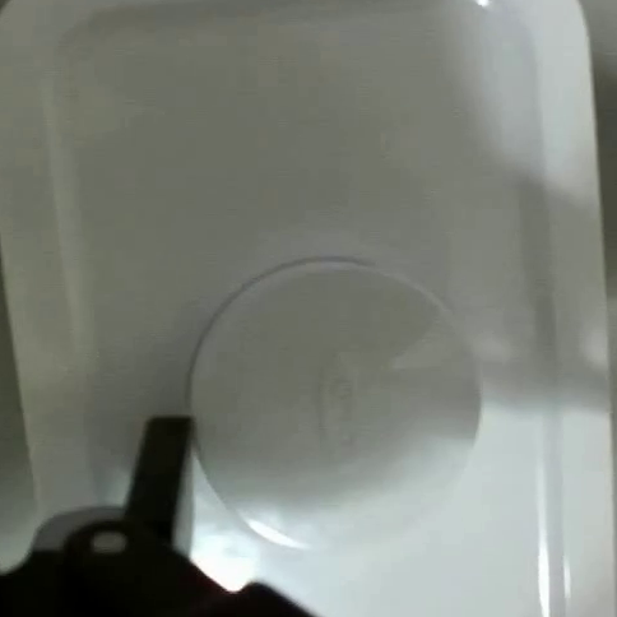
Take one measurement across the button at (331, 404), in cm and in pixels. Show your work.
True size: about 5.6 cm
Endpoints: (284, 271), (378, 534)
Size in pixels = sqrt((378 - 284)^2 + (534 - 271)^2) = 279 px
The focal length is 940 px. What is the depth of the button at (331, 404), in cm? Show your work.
Depth = focal length * true size / size in pixels = 940 * 5.6 / 279 = 18.9 cm
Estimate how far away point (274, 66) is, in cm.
17.8
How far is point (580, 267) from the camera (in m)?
0.18
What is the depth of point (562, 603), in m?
0.20
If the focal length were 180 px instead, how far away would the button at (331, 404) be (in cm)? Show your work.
Depth = focal length * true size / size in pixels = 180 * 5.6 / 279 = 3.6 cm
